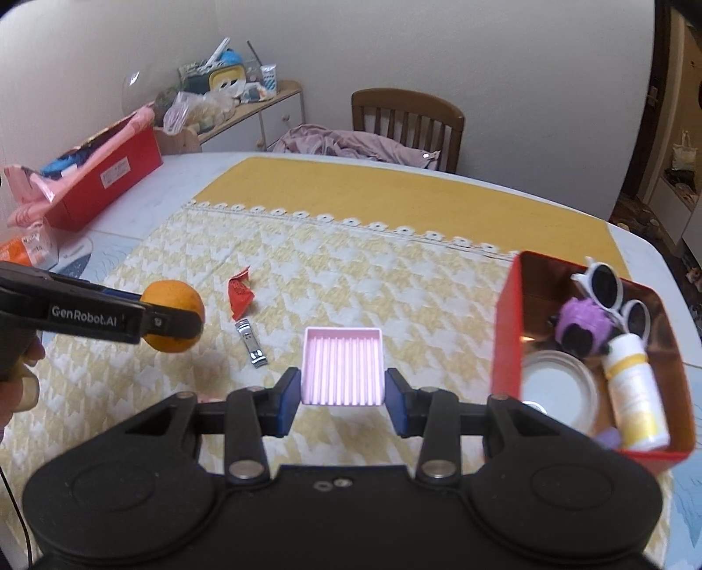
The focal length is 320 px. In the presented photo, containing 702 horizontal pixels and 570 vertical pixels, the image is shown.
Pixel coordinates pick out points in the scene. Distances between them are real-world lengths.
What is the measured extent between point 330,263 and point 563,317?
245mm

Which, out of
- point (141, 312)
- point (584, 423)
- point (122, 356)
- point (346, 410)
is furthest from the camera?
point (122, 356)

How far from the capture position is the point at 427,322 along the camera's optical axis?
29.7 centimetres

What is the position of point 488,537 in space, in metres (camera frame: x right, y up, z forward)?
(0.023, -0.038, 0.038)

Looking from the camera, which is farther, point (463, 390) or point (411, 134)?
point (411, 134)

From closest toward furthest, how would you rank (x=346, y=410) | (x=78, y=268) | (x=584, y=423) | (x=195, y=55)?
(x=584, y=423) < (x=346, y=410) < (x=78, y=268) < (x=195, y=55)

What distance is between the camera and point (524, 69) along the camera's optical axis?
755mm

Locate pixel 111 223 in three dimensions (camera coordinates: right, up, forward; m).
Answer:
(-0.440, 0.144, 0.491)

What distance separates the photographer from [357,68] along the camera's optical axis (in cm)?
95.4

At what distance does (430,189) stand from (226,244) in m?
0.304

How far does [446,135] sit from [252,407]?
1089 millimetres

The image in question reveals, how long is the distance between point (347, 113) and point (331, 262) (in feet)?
3.265

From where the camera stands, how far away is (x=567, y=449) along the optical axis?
55 mm

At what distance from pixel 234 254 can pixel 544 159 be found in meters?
1.133

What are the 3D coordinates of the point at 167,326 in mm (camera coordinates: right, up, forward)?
(-102, -16, 169)

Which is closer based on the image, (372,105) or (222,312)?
(222,312)

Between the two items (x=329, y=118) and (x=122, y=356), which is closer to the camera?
(x=122, y=356)

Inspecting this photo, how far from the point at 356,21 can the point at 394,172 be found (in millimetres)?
812

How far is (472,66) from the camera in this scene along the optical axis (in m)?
0.824

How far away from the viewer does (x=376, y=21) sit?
80.3 cm

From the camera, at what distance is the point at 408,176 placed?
495 millimetres

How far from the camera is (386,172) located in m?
0.506

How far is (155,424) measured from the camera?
0.238ft
